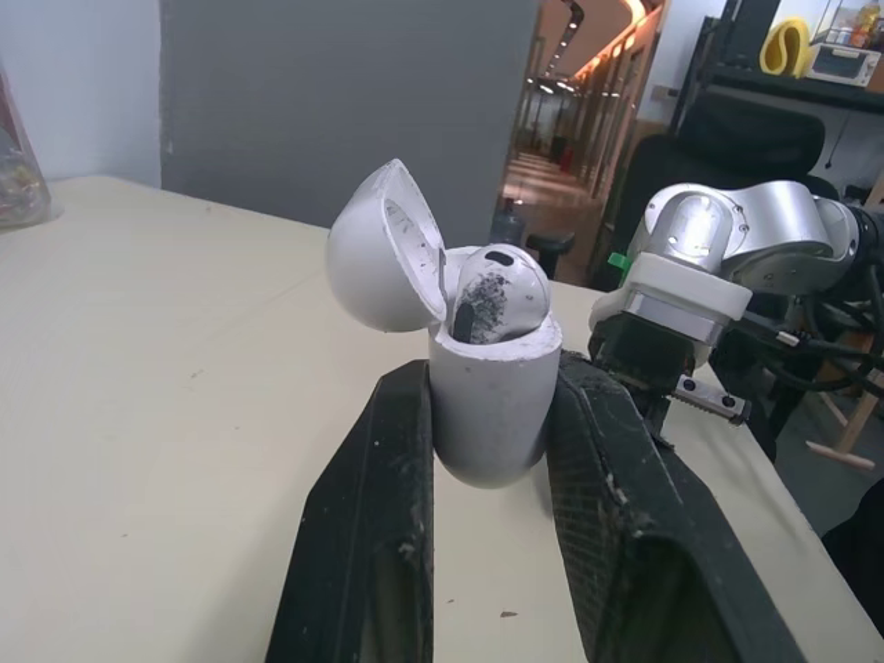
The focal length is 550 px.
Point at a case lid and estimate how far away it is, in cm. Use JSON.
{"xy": [386, 249], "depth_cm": 7.0}
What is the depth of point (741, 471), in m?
0.332
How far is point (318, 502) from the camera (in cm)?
6.5
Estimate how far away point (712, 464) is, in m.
0.333
